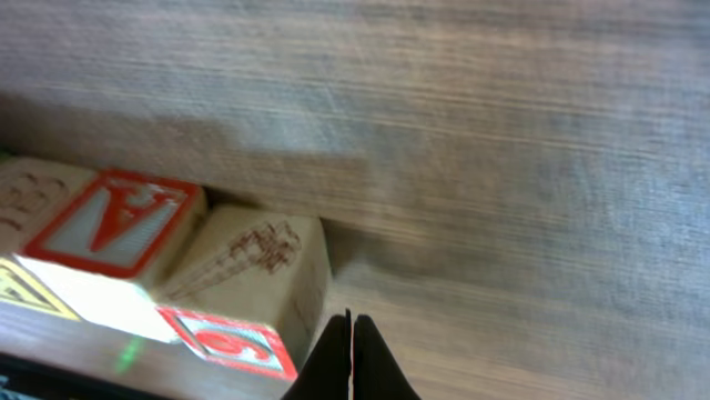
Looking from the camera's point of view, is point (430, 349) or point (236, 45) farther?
point (430, 349)

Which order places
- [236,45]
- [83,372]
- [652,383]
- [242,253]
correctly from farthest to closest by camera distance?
1. [83,372]
2. [652,383]
3. [242,253]
4. [236,45]

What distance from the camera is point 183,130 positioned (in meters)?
0.08

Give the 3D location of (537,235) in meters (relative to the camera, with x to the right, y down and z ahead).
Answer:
(0.040, 0.008, 0.078)

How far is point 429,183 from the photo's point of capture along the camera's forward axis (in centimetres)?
7.4

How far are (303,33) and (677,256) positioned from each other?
85mm

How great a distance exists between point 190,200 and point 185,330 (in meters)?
0.03

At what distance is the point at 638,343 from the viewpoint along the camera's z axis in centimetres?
9.8

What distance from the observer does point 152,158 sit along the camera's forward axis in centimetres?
8.9

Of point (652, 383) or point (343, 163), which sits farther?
point (652, 383)

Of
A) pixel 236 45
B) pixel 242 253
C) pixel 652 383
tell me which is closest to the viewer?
pixel 236 45

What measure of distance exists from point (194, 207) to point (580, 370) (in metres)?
0.13

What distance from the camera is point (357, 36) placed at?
0.06 m

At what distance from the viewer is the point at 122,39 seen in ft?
0.22

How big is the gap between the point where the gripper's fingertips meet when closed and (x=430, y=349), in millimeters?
48

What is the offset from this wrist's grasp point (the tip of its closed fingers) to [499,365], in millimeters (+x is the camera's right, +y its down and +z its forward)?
(52, 23, 30)

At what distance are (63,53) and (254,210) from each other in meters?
0.05

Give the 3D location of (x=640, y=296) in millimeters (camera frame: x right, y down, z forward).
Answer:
(68, 23, 84)

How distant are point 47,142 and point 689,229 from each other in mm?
149

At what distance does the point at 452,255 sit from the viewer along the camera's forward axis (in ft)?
0.29

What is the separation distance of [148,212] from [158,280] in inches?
0.68

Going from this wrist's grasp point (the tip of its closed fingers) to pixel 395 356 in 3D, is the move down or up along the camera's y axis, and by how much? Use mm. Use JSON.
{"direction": "down", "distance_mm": 26}

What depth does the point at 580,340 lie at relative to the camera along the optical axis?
10.3cm

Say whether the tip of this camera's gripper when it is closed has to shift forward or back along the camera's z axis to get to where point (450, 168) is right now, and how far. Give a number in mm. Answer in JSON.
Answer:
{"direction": "back", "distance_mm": 24}

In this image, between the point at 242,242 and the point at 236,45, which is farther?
the point at 242,242

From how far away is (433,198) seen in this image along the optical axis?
7.7cm

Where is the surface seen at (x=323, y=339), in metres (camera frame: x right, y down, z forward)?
(-0.006, 0.030, 0.076)
